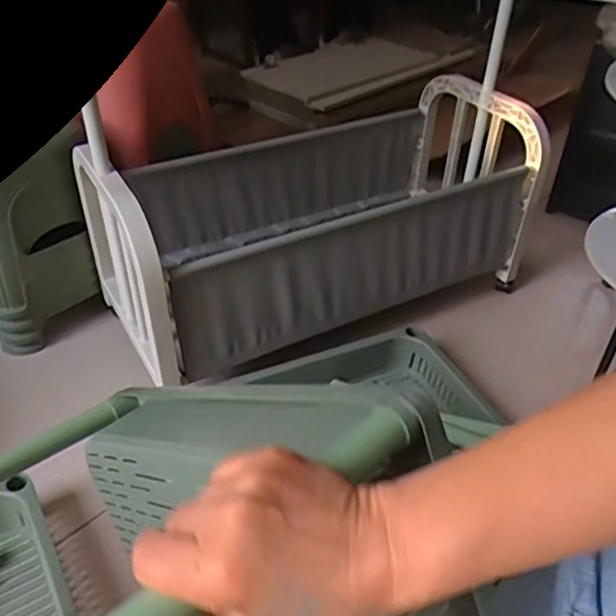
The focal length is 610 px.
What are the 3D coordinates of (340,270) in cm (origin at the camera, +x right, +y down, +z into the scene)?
(5.3, -6.1, 100.2)

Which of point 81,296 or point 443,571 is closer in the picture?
point 443,571

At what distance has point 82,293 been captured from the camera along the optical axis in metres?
1.188

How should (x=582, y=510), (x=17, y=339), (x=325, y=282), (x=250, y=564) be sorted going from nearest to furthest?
(x=250, y=564) < (x=582, y=510) < (x=325, y=282) < (x=17, y=339)

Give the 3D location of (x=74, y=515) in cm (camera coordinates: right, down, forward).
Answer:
(-34.1, 30.3, 89.6)

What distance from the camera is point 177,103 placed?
3.922ft

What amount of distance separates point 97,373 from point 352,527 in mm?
1071

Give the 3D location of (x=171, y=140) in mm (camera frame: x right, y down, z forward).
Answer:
(-272, -333, 1220)

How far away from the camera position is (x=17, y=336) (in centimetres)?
112.7

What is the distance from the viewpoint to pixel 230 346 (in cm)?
98.2

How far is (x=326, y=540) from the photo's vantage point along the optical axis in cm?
27.3

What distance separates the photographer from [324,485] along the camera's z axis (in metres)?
0.296

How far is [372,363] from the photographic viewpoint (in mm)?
1078

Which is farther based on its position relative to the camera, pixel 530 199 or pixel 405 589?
pixel 530 199

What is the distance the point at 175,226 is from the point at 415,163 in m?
0.579

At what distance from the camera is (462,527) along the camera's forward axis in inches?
10.66

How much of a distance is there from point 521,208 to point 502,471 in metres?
0.985

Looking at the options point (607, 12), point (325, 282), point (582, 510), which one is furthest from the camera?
point (607, 12)

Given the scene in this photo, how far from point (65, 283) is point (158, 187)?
0.253 meters

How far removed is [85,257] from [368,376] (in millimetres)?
572

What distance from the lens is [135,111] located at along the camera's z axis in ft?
3.750

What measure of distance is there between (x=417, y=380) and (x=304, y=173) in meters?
0.483

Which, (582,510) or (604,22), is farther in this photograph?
(604,22)
